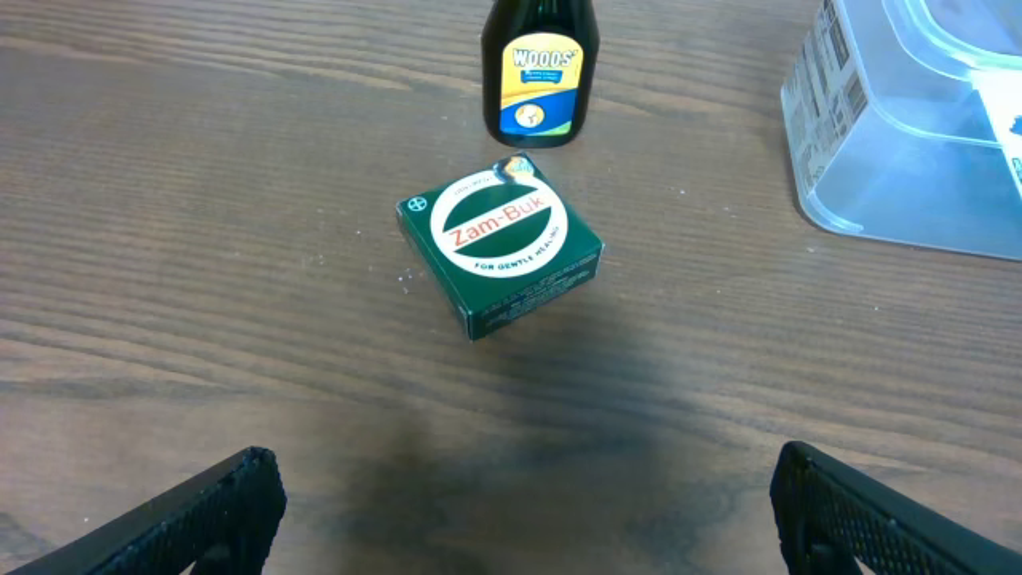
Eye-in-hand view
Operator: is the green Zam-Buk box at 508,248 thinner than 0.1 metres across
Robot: Yes.
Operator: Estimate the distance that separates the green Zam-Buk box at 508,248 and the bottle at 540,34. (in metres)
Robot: That's roughly 0.093 metres.
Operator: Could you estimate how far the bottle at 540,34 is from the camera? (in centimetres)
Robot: About 21.9 centimetres from the camera.
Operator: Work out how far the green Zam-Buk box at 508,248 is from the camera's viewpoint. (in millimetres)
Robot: It's 209 millimetres away.
